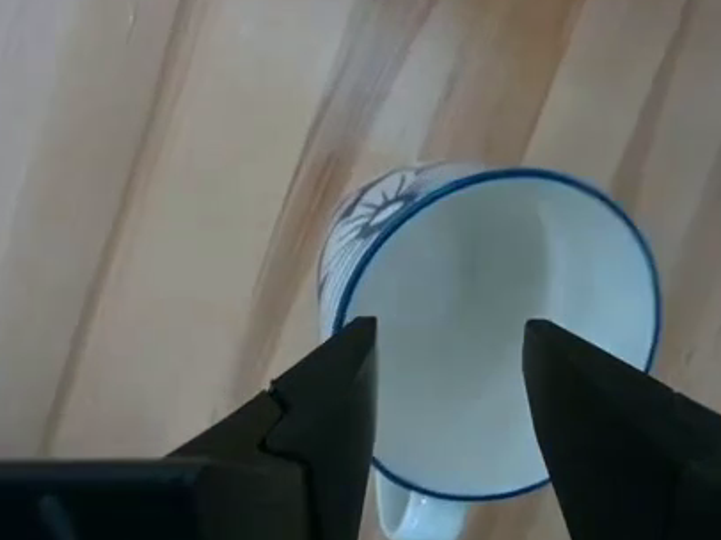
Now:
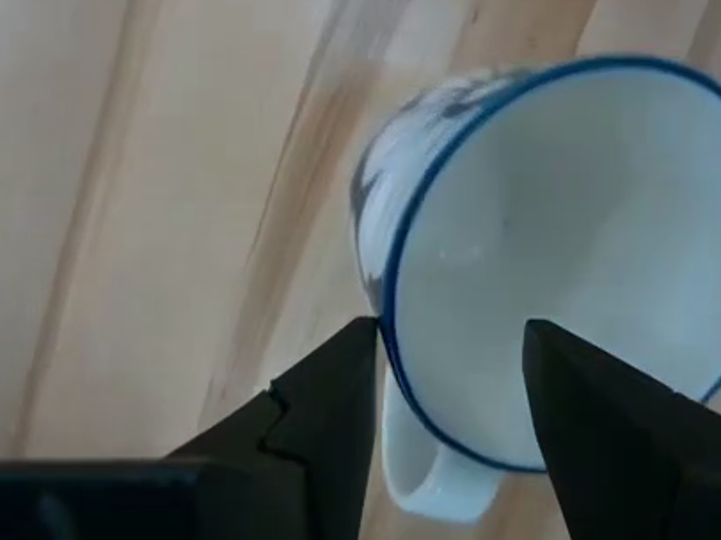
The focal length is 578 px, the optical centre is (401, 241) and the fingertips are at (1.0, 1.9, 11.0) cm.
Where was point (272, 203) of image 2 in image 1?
[274, 245]
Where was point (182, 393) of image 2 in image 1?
[189, 414]
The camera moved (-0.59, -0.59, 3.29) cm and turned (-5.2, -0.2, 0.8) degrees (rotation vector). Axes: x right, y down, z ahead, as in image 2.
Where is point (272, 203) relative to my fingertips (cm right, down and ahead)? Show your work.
In image 1: (274, 245)
Lens distortion: small
With the camera's turn undone = (274, 245) rotated by (5.2, 0.2, -0.8) degrees = (275, 194)
Disparity in y = 194 - 203 = -9 px, too small to triangulate
Depth by eye ~ 20.2 cm
Right of the camera = (x - centre x) * depth / focal length = (272 - 401) * 20.2 / 578 = -4.5 cm
Down from the camera = (y - centre y) * depth / focal length = (203 - 241) * 20.2 / 578 = -1.3 cm
Offset = (right, down, depth) - fingertips = (-4.5, -1.3, 20.2) - (1.0, 1.9, 11.0) = (-5.5, -3.2, 9.2) cm
Between the fingers? no
